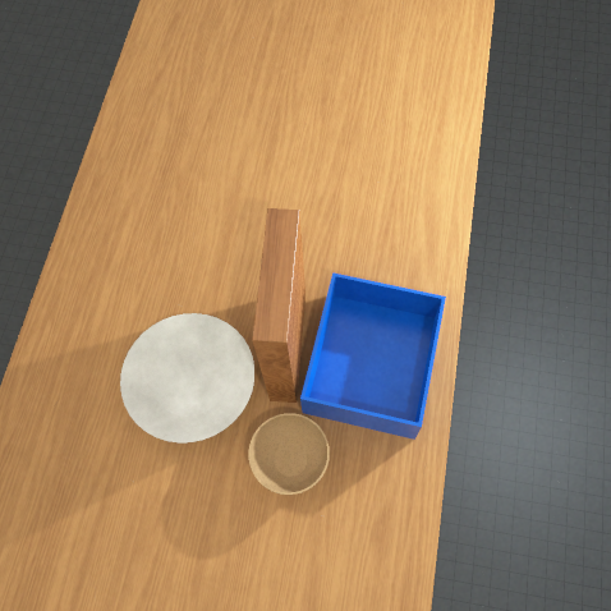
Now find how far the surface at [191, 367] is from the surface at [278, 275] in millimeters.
~286 mm

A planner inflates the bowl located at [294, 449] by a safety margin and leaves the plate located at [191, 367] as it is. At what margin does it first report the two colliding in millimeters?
~42 mm

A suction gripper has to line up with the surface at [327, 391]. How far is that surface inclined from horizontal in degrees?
~0 deg

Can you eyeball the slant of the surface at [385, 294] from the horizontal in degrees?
~90 deg

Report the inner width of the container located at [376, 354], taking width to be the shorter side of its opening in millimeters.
~150 mm

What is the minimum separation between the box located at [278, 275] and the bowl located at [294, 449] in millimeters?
~27 mm

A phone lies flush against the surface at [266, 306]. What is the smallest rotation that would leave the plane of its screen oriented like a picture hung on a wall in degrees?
~90 deg

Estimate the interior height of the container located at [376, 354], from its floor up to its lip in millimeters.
~70 mm

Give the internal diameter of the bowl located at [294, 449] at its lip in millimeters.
~100 mm

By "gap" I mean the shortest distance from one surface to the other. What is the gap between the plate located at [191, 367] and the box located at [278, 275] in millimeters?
~22 mm

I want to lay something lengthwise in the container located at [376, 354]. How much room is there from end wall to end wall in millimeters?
~177 mm

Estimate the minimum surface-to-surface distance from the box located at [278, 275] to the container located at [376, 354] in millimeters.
~11 mm

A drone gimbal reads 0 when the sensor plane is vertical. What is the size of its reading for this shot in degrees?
~67 deg

